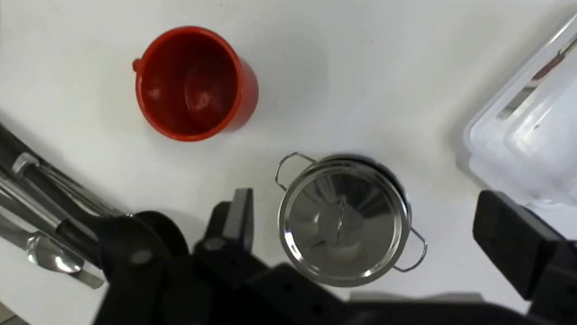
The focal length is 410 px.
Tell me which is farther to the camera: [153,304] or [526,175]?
[526,175]

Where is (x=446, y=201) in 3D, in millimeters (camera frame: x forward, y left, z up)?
(371, -144, -35)

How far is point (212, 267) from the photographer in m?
0.11

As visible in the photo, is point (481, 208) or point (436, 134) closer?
point (481, 208)

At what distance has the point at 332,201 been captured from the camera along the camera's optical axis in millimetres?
313

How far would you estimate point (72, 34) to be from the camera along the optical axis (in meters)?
0.44

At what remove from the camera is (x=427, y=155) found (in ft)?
1.22

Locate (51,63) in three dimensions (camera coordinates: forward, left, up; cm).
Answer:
(45.0, 26.3, 10.9)

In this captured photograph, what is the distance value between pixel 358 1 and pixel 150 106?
8.47 inches

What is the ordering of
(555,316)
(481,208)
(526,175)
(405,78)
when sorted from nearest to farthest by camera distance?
(555,316)
(481,208)
(526,175)
(405,78)

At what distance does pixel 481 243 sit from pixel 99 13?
1.429 ft

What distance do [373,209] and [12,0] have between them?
1.505 feet

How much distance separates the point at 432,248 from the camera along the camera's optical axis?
1.233 feet

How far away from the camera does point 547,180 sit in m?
0.34

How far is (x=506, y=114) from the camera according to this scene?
1.131 ft

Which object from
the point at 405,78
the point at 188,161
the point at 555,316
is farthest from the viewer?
the point at 188,161

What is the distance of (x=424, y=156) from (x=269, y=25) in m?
0.20

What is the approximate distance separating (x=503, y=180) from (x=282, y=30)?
24.4cm

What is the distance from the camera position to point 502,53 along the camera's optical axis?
36.1 cm

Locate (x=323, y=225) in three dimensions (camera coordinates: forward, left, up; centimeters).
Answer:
(31.5, -2.7, -4.9)

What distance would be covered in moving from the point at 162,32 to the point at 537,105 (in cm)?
36.1

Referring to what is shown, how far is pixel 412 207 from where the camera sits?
0.38 m

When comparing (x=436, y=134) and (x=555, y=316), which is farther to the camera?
(x=436, y=134)
